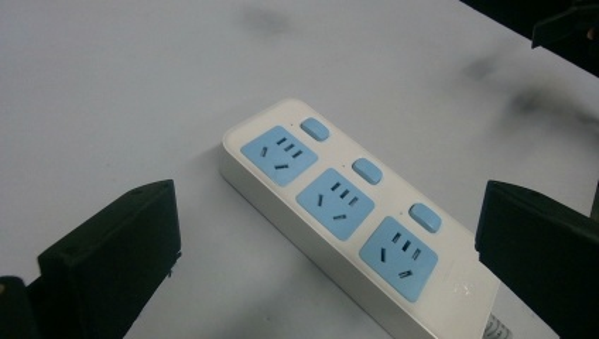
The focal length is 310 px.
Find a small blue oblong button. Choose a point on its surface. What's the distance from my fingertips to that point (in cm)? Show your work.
Where the fingertips would meet: at (325, 190), depth ≈ 11.4 cm
Small blue oblong button: at (366, 171), depth ≈ 18.7 cm
Forward = object depth - fingertip depth = 18.7 - 11.4 = 7.3 cm
Right of the fingertips ≈ 3.1 cm
Down from the fingertips ≈ -0.6 cm
Distance = √(forward² + right² + down²) = √(7.3² + 3.1² + (-0.6)²) = 8.0 cm
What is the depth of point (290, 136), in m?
0.189
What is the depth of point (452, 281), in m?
0.154
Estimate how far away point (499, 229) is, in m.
0.080
